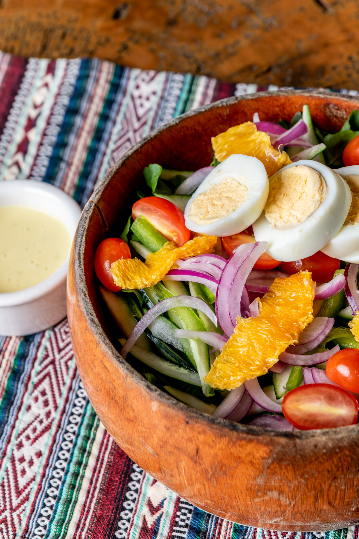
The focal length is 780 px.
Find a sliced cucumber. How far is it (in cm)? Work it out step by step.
Position in the image: (185, 324)
Edges: (166, 282), (213, 394)
Span in the image = √((213 - 166)² + (394 - 282)²) = 121 px
True span ≈ 5.8 cm
Distance from the camera = focal length · true span / span in the image = 780 · 5.8 / 121 = 37.4 cm
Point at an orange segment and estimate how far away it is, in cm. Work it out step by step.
Position in the image: (265, 332)
Edges: (217, 386), (311, 274)
Span in the image = √((311 - 217)² + (386 - 274)²) = 146 px
True span ≈ 6.4 cm
Distance from the camera = focal length · true span / span in the image = 780 · 6.4 / 146 = 34.2 cm
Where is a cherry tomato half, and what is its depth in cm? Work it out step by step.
Position in the image: (313, 266)
Edges: (279, 266), (339, 267)
Span in the image = √((339 - 279)² + (267 - 266)²) = 60 px
True span ≈ 2.9 cm
Distance from the camera = focal length · true span / span in the image = 780 · 2.9 / 60 = 37.7 cm
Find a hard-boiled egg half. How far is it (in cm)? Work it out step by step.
Position in the image: (302, 210)
Edges: (271, 255), (330, 169)
Span in the image = √((330 - 271)² + (255 - 169)²) = 104 px
True span ≈ 4.9 cm
Distance from the camera = focal length · true span / span in the image = 780 · 4.9 / 104 = 36.8 cm
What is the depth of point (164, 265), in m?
0.37
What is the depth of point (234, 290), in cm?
35.9
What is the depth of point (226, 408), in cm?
34.8
